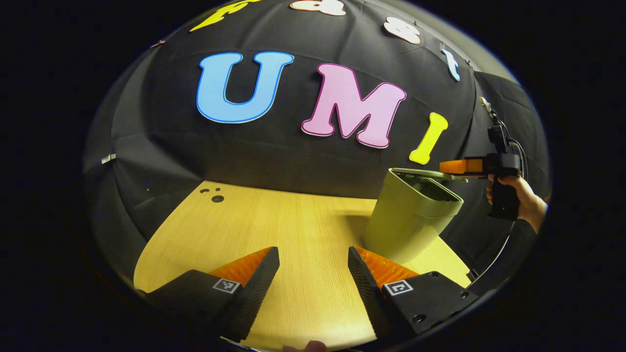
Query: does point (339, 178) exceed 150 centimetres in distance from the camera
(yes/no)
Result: no
